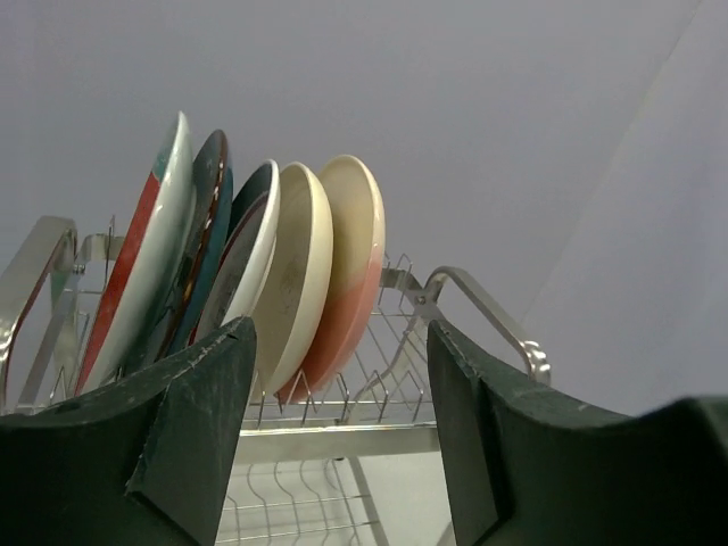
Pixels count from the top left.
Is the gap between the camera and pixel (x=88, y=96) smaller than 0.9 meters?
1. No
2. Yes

2.

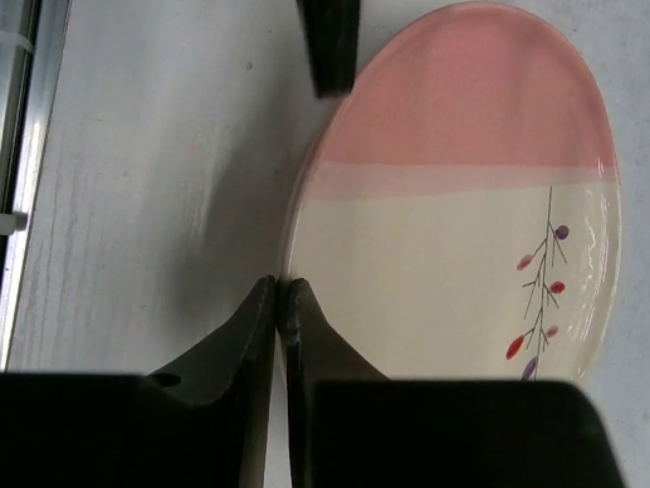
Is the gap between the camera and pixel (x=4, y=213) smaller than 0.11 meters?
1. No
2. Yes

1.

